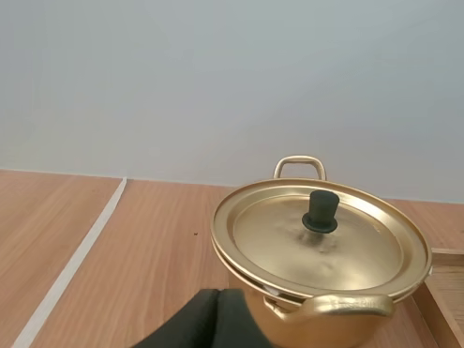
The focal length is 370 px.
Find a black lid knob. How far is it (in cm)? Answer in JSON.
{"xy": [320, 219], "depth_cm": 27.6}
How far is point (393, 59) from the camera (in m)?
0.417
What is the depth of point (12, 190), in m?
0.440
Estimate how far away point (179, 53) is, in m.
0.412
